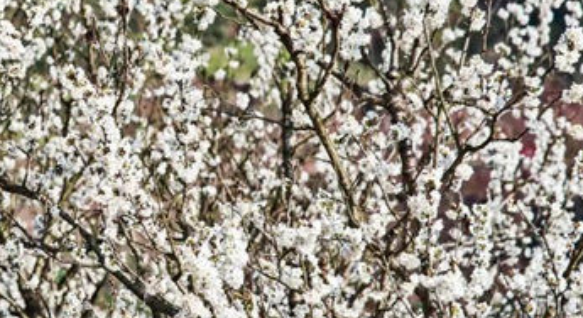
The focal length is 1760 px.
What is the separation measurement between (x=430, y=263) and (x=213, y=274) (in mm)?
767

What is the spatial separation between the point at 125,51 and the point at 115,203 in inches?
80.0

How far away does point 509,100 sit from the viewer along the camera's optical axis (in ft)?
21.9

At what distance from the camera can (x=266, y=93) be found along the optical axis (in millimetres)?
13505

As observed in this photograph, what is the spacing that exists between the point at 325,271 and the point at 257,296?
0.64 meters

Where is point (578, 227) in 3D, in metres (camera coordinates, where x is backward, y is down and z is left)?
(-8.19, 0.32, -1.31)

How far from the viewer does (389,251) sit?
655cm

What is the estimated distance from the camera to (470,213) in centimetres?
667

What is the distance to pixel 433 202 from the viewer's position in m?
6.01

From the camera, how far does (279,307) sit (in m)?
6.70

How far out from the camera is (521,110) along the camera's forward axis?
754 centimetres

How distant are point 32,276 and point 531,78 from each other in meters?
4.34

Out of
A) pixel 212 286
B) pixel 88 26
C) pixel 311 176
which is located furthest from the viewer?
pixel 311 176

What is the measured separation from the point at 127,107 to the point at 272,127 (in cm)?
688

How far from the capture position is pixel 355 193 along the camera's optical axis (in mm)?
7049

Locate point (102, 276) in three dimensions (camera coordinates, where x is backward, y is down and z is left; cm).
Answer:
(-1081, 73, 117)

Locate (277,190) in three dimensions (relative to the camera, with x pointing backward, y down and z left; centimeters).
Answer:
(-1040, 18, 8)

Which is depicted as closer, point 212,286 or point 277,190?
point 212,286

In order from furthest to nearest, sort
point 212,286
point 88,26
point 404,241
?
1. point 88,26
2. point 404,241
3. point 212,286

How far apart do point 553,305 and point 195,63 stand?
7.98ft

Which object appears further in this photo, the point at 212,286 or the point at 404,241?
the point at 404,241

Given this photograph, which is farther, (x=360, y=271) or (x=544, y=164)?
(x=544, y=164)

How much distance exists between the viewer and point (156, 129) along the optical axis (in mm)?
11514
